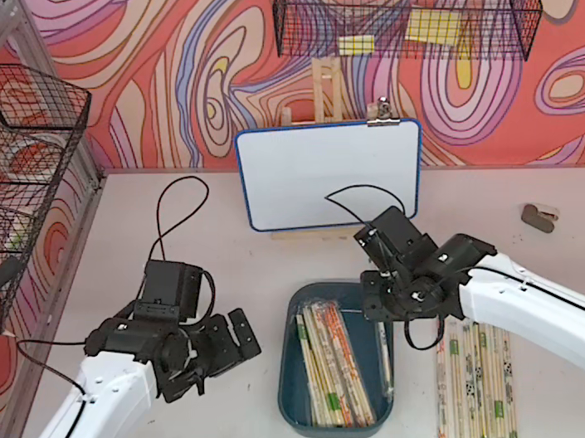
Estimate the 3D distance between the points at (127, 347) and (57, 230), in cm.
67.4
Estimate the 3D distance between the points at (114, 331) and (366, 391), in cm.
43.5
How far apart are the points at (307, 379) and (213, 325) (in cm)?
21.3
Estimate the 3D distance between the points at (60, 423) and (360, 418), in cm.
48.3
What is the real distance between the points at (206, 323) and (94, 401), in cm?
25.6
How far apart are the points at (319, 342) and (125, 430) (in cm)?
44.3
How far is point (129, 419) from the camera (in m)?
0.539
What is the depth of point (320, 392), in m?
0.905
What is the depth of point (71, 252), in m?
1.163
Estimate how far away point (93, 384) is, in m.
0.531
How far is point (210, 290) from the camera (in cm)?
70.6
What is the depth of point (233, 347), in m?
0.756
